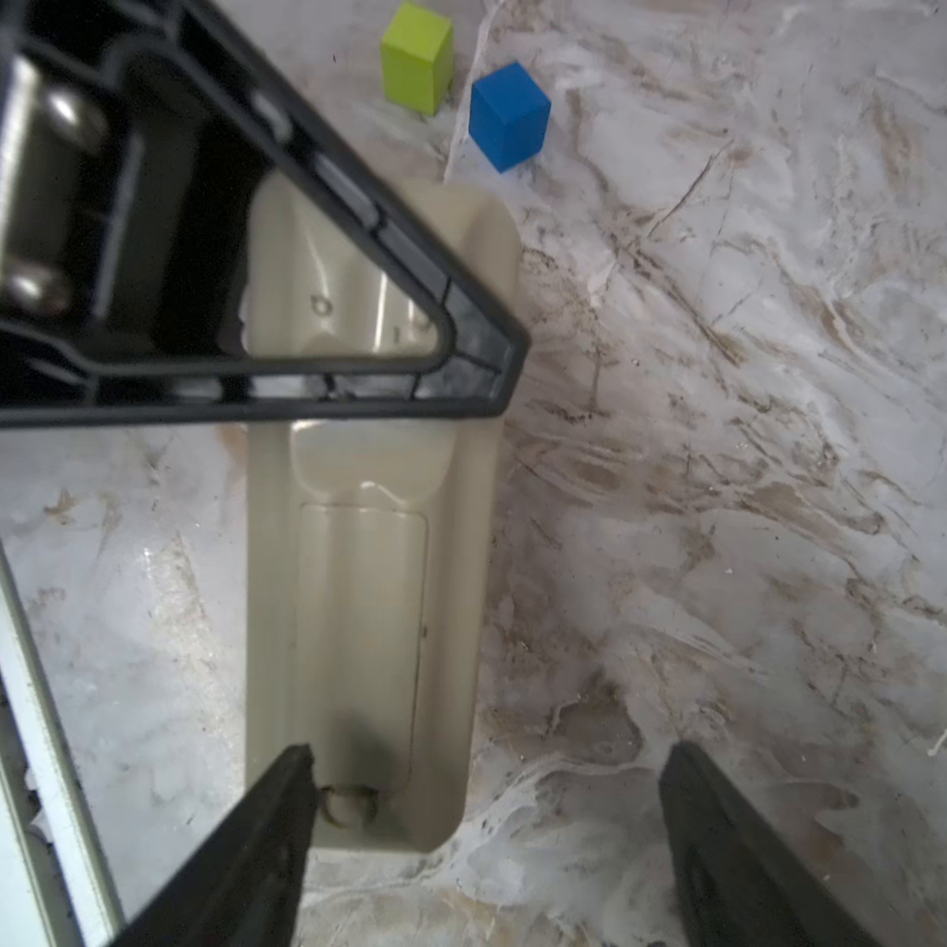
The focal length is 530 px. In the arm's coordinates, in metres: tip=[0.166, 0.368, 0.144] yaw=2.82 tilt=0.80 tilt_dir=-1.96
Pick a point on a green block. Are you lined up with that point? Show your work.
Green block: at (417, 41)
Spot straight below the gripper: (478, 754)
Offset right in the picture ≈ -0.029 m
Offset up in the picture ≈ 0.299 m
Picture right, in the arm's axes = (cos(yaw), sin(yaw)) = (cos(2.82), sin(2.82)) = (-0.949, 0.316)
Picture up, in the arm's axes = (-sin(yaw), cos(yaw)) = (-0.316, -0.949)
Move = offset right × picture right + offset up × picture up = -0.029 × (-0.949, 0.316) + 0.299 × (-0.316, -0.949) = (-0.067, -0.293) m
New position = tip + move = (0.166, 0.368) + (-0.067, -0.293) = (0.099, 0.075) m
Length of the move = √((-0.067)² + (-0.293)²) = 0.301 m
Lined up (within 0.02 m)? 0.301 ≥ 0.02, so no
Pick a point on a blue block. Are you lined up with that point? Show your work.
Blue block: at (511, 106)
Spot straight below the gripper: (478, 754)
Offset right in the picture ≈ 0.019 m
Offset up in the picture ≈ 0.265 m
Picture right, in the arm's axes = (cos(yaw), sin(yaw)) = (cos(2.82), sin(2.82)) = (-0.949, 0.316)
Picture up, in the arm's axes = (-sin(yaw), cos(yaw)) = (-0.316, -0.949)
Move = offset right × picture right + offset up × picture up = 0.019 × (-0.949, 0.316) + 0.265 × (-0.316, -0.949) = (-0.102, -0.245) m
New position = tip + move = (0.166, 0.368) + (-0.102, -0.245) = (0.064, 0.123) m
Length of the move = √((-0.102)² + (-0.245)²) = 0.265 m
Lined up (within 0.02 m)? 0.265 ≥ 0.02, so no
